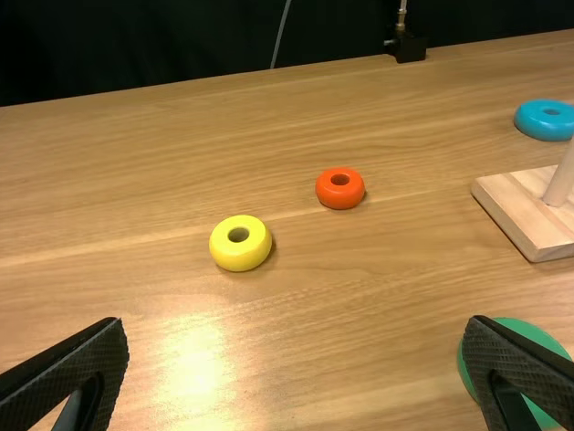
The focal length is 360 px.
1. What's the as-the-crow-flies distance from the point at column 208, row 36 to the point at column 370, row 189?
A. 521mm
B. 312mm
A
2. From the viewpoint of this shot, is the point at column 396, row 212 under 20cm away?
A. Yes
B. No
B
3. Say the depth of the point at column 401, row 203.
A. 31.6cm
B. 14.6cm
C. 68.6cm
A
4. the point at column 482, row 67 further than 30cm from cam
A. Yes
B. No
A
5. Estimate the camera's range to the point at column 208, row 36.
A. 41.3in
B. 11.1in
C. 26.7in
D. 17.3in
C
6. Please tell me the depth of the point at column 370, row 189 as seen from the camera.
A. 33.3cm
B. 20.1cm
A
